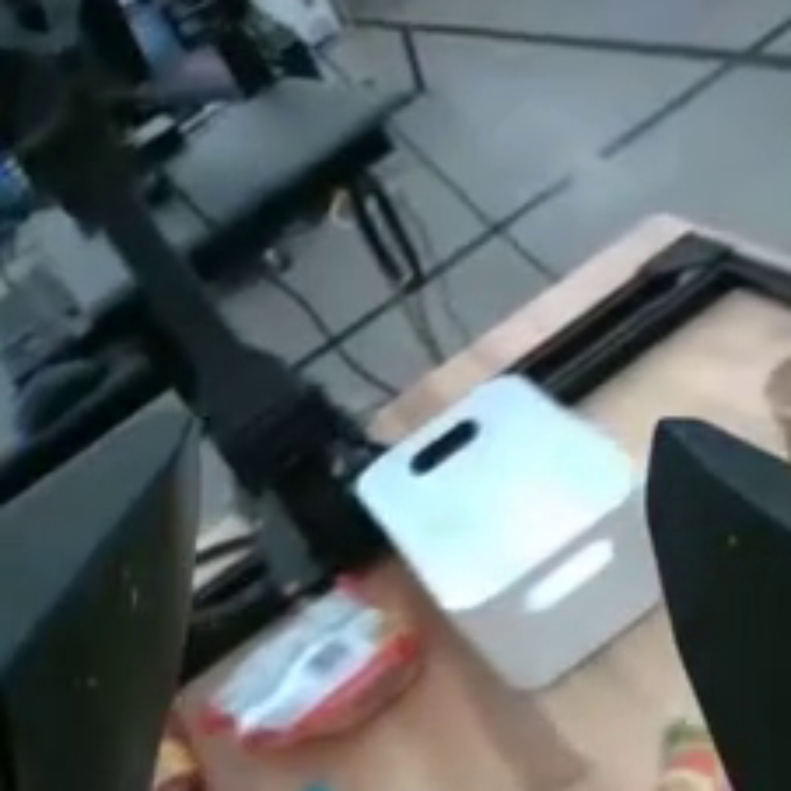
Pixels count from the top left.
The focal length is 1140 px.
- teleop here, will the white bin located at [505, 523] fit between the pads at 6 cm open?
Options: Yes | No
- No
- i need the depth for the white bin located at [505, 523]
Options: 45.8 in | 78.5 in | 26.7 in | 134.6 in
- 26.7 in
